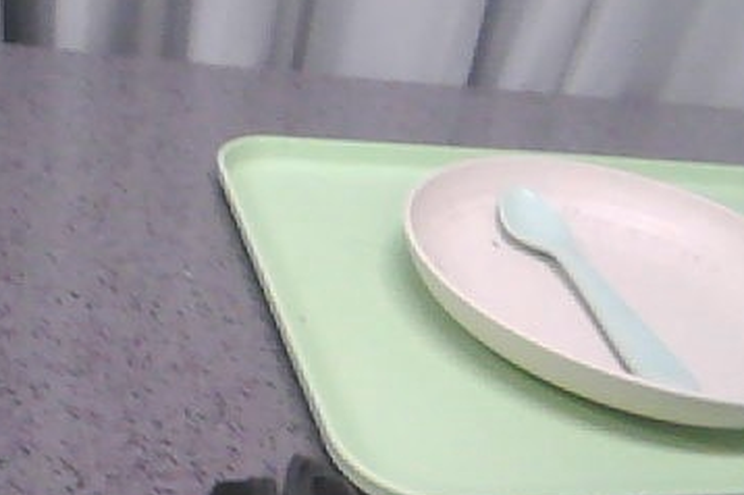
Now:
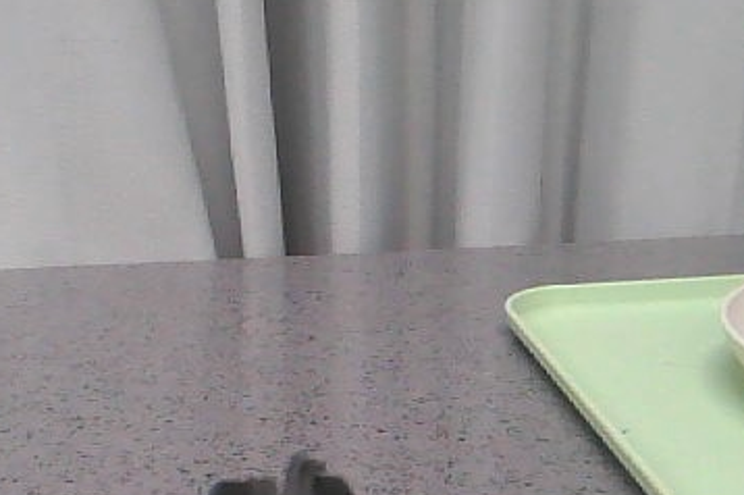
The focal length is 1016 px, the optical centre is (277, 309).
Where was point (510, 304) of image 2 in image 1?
[221, 155]
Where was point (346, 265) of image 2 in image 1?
[66, 67]
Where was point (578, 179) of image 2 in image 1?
[315, 4]
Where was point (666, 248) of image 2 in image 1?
[383, 92]
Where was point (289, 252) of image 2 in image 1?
[7, 37]
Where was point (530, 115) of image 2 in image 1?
out of view
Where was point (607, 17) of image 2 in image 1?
out of view
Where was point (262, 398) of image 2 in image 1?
out of view
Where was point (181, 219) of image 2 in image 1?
out of view
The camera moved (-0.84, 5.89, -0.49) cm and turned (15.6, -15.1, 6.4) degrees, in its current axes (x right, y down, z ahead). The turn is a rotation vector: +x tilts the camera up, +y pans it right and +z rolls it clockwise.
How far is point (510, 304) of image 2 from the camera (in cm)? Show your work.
Match in image 1: (221, 155)
Lens distortion: small
Without the rotation = (221, 155) rotated by (-15.6, 15.1, -6.4) degrees = (491, 426)
Parallax in y = 426 - 304 = 122 px
Pixels from centre = 426 - 309 = 117 px
Depth = (focal length × move down - pixels from centre × move ahead) / parallax = (1016 × 5.89 - 117 × (-0.49)) / 122 = (5984.24 - (-57.33)) / 122 = 6041.57 / 122 = 49.5 cm
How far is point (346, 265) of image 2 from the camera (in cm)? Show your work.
Match in image 1: (66, 67)
Lens distortion: small
Without the rotation = (66, 67) rotated by (-15.6, 15.1, -6.4) degrees = (330, 360)
Parallax in y = 360 - 265 = 95 px
Pixels from centre = 360 - 309 = 51 px
Depth = (focal length × move down - pixels from centre × move ahead) / parallax = (1016 × 5.89 - 51 × (-0.49)) / 95 = (5984.24 - (-24.99)) / 95 = 6009.23 / 95 = 63.3 cm
